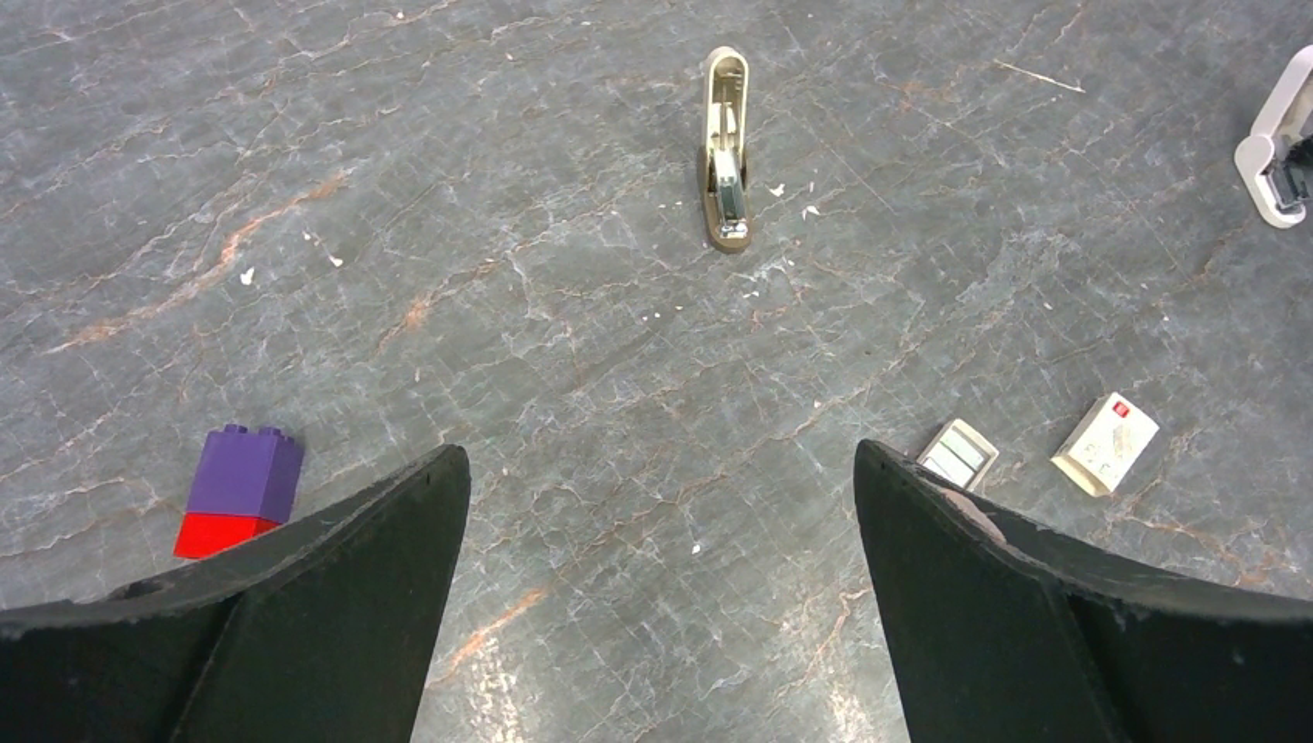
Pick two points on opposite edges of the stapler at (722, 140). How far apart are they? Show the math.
True span ≈ 11.2 cm
Opposite edges: (722, 47), (724, 251)
Span in pixels = sqrt((724 - 722)^2 + (251 - 47)^2) = 204 px
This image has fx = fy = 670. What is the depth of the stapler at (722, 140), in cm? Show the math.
Depth = focal length * true span / span in pixels = 670 * 11.2 / 204 = 36.8 cm
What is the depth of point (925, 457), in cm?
36.6
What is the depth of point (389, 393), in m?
0.355
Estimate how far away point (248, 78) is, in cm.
41.3
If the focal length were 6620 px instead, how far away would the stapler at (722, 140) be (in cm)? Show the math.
Depth = focal length * true span / span in pixels = 6620 * 11.2 / 204 = 363.5 cm
